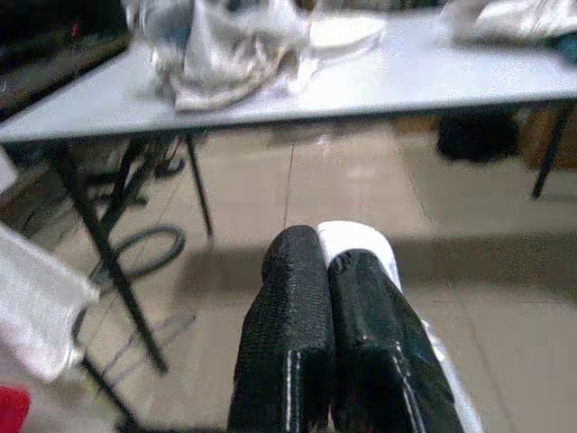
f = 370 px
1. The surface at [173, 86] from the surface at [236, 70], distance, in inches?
4.0
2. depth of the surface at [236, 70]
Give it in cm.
53.6
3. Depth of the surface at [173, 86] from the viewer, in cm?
55.8
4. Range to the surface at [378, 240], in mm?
93
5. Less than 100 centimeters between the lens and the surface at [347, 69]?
yes
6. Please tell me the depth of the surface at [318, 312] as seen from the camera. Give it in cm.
6.4
